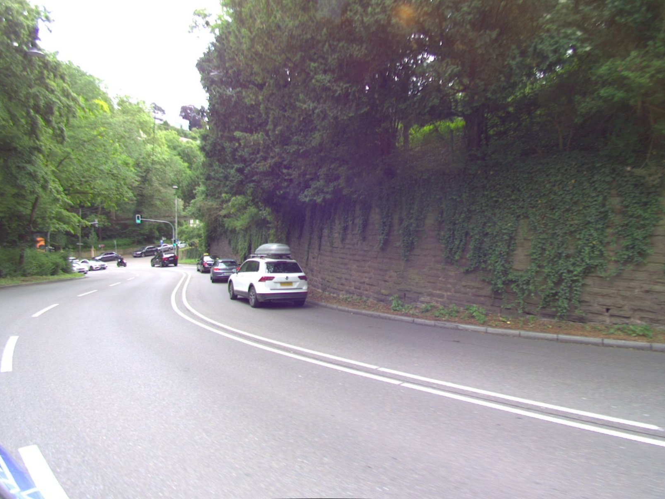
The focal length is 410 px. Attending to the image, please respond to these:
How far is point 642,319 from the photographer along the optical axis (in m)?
7.85

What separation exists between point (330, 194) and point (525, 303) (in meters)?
7.50

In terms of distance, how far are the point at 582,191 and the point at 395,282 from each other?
5.27m

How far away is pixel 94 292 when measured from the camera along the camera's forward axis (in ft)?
59.2

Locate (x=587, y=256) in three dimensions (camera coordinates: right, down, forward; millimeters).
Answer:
(5109, 143, 8396)

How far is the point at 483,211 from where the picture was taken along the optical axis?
10058 millimetres

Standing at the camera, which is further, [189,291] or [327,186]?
[189,291]

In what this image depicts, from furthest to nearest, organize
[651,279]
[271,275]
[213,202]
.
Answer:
[213,202]
[271,275]
[651,279]

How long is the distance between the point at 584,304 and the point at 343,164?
8.33 metres

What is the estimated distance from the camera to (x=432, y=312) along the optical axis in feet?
35.1

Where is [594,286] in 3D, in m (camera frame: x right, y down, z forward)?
(5.23, 0.72, 8.35)

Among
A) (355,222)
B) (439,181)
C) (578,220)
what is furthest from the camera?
(355,222)

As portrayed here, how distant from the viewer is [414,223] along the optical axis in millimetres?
11380

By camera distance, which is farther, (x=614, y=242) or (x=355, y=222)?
(x=355, y=222)

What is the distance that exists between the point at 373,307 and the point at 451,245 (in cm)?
309

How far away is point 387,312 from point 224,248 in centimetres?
3771

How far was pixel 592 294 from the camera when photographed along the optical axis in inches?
331

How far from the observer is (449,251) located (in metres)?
10.6

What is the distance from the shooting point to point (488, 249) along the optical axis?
9.86 m

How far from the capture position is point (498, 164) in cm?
991

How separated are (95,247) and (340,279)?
71799 mm

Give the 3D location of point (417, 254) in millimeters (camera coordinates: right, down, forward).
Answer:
(2359, 133, 11515)

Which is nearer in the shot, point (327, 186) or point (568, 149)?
point (568, 149)
